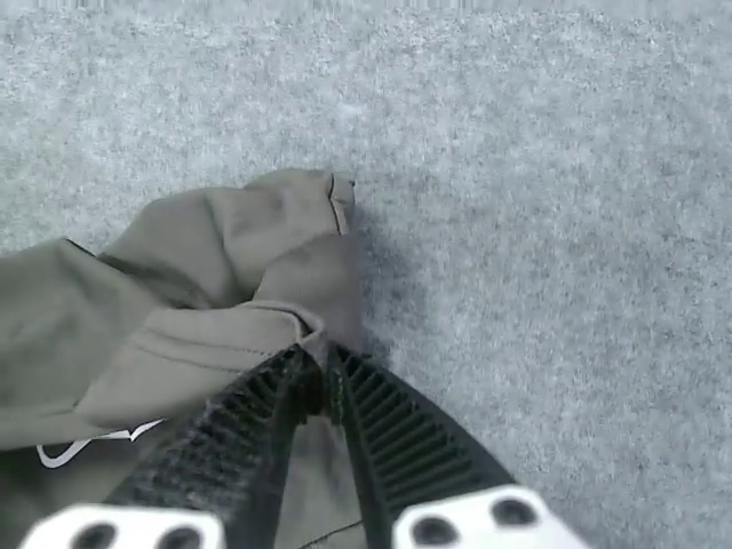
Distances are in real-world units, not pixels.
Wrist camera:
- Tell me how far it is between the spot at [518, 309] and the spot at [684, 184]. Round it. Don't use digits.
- Nine centimetres.
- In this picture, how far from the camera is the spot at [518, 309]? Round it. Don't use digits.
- Twenty-three centimetres.
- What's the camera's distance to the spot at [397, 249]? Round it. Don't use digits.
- Twenty-four centimetres.
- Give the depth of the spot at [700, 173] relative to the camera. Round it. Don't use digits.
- Twenty-three centimetres.
